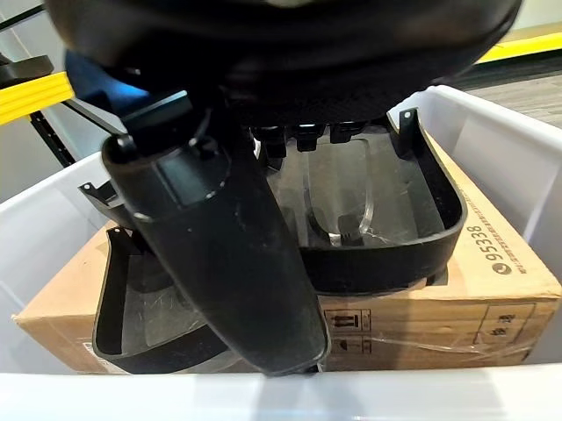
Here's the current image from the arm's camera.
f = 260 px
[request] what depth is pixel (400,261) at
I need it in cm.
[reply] Around 13.0 cm.
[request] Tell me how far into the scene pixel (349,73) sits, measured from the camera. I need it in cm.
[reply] It's 5.4 cm away.
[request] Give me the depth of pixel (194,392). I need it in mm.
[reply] It's about 89 mm away.
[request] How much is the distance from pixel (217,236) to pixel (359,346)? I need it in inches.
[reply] Just about 6.3 in.
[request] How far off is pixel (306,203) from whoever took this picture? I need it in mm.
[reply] That's 217 mm.
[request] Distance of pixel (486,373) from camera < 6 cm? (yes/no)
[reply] No
